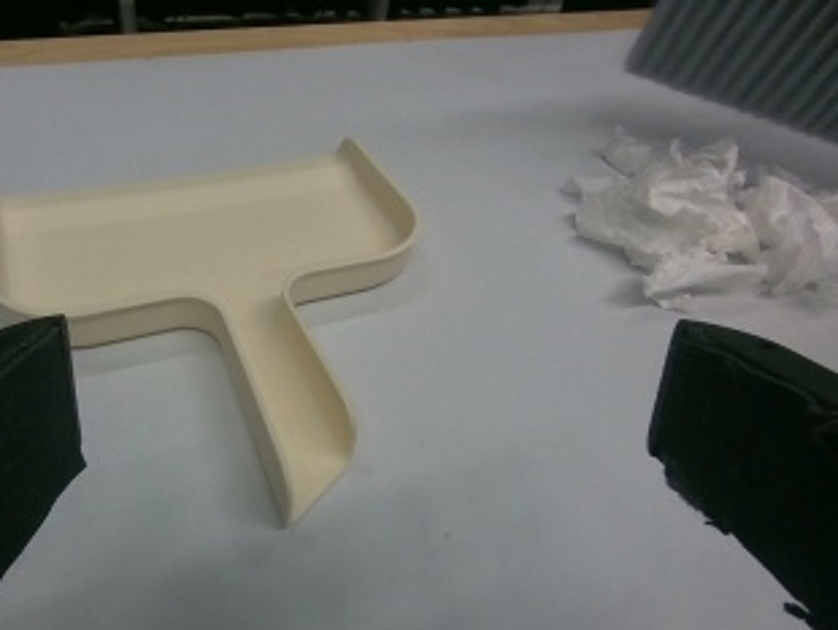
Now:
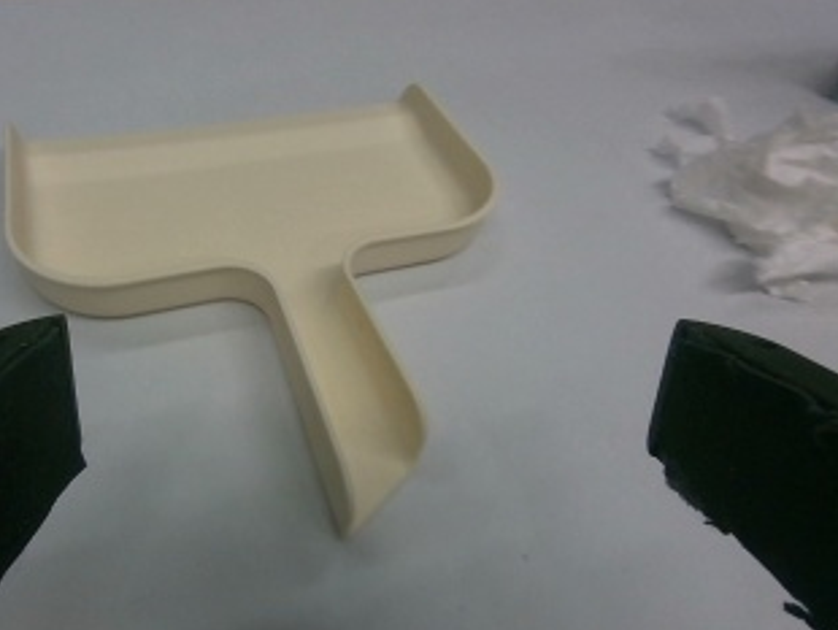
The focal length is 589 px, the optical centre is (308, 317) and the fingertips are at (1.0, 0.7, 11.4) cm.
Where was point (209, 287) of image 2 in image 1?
[166, 318]
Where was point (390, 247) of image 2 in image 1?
[327, 277]
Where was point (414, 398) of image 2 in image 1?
[346, 404]
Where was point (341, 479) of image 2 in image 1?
[282, 474]
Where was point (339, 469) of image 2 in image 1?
[280, 465]
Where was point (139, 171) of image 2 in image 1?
[102, 220]
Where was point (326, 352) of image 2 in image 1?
[271, 370]
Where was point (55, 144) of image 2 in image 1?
[25, 199]
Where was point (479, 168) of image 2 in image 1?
[404, 207]
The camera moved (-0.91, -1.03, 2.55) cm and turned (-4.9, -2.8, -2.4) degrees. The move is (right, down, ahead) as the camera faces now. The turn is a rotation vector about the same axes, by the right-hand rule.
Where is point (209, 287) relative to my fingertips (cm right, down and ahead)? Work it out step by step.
Same point in image 1: (166, 318)
Lens distortion: small
Without the rotation = (166, 318) rotated by (4.9, 2.8, 2.4) degrees = (197, 262)
Disparity in y = 262 - 287 = -25 px
Pixels from centre = 262 - 317 = -55 px
Depth = (focal length * move down - pixels from centre * move ahead) / disparity = (589 * (-1.03) - (-55) * 2.55) / (-25) = (-606.67 - (-140.25)) / (-25) = -466.42 / (-25) = 18.7 cm
Right of the camera = (x - centre x) * depth / focal length = (209 - 308) * 18.7 / 589 = -3.1 cm
Down from the camera = (y - centre y) * depth / focal length = (287 - 317) * 18.7 / 589 = -1.0 cm
From the fingertips = (right, down, depth) - fingertips = (-3.1, -1.0, 18.7) - (1.0, 0.7, 11.4) = (-4.1, -1.7, 7.3) cm
If I closed now, would that point be between the fingertips? no
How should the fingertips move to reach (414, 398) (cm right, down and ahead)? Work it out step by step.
Same point in image 1: (346, 404)
Lens distortion: small
Without the rotation = (346, 404) rotated by (4.9, 2.8, 2.4) degrees = (372, 355)
Disparity in y = 355 - 398 = -43 px
Pixels from centre = 355 - 317 = 38 px
Depth = (focal length * move down - pixels from centre * move ahead) / disparity = (589 * (-1.03) - 38 * 2.55) / (-43) = (-606.67 - 96.9) / (-43) = -703.57 / (-43) = 16.4 cm
Right of the camera = (x - centre x) * depth / focal length = (414 - 308) * 16.4 / 589 = 3.0 cm
Down from the camera = (y - centre y) * depth / focal length = (398 - 317) * 16.4 / 589 = 2.3 cm
From the fingertips = (right, down, depth) - fingertips = (3.0, 2.3, 16.4) - (1.0, 0.7, 11.4) = (2.0, 1.6, 5.0) cm
If I closed now, would that point be between the fingertips? no
